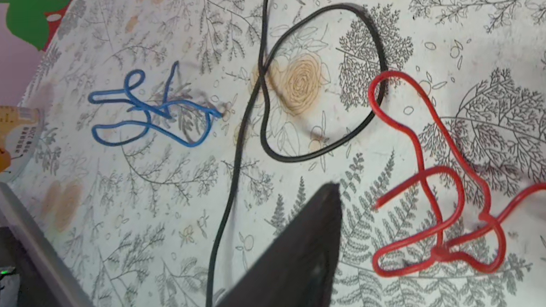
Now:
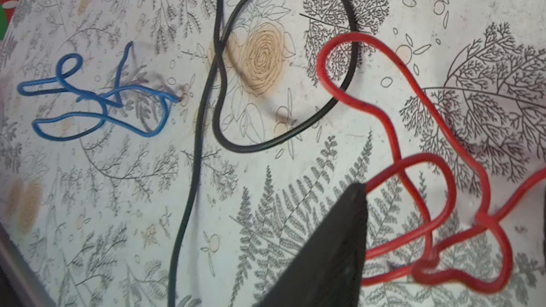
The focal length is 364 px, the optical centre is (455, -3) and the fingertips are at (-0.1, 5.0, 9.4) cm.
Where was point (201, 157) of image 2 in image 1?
[240, 167]
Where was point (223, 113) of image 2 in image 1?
[266, 128]
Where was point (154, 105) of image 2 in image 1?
[197, 119]
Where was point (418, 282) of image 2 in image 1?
[429, 274]
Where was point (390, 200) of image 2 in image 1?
[407, 209]
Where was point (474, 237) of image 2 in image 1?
[476, 238]
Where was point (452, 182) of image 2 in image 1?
[461, 193]
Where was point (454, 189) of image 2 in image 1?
[463, 199]
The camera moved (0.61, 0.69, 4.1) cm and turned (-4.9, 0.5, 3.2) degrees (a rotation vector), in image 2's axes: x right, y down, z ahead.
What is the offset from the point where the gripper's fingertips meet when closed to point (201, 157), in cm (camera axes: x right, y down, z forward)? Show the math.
In image 1: (240, 167)
Lens distortion: small
Without the rotation = (240, 167) rotated by (4.9, -0.5, -3.2) degrees = (252, 142)
Disparity in x = 252 - 201 = 51 px
Pixels from centre = 252 - 455 = -203 px
Depth = (focal length * move right - pixels from centre * move ahead) / disparity = (364 * 0.61 - (-203) * 4.1) / 51 = (222.04 - (-832.3)) / 51 = 1054.34 / 51 = 20.7 cm
Right of the camera ≈ -14.5 cm
Down from the camera ≈ 8.5 cm
From the fingertips = (right, down, depth) - fingertips = (-14.5, 8.5, 20.7) - (-0.1, 5.0, 9.4) = (-14.4, 3.5, 11.3) cm
Between the fingers? no
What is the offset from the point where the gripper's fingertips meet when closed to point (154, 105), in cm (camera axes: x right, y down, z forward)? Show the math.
In image 1: (197, 119)
Lens distortion: small
Without the rotation = (197, 119) rotated by (4.9, -0.5, -3.2) degrees = (205, 100)
Disparity in x = 205 - 154 = 51 px
Pixels from centre = 205 - 455 = -250 px
Depth = (focal length * move right - pixels from centre * move ahead) / disparity = (364 * 0.61 - (-250) * 4.1) / 51 = (222.04 - (-1025)) / 51 = 1247.04 / 51 = 24.5 cm
Right of the camera ≈ -20.3 cm
Down from the camera ≈ 6.9 cm
From the fingertips = (right, down, depth) - fingertips = (-20.3, 6.9, 24.5) - (-0.1, 5.0, 9.4) = (-20.2, 1.9, 15.1) cm
Between the fingers? no
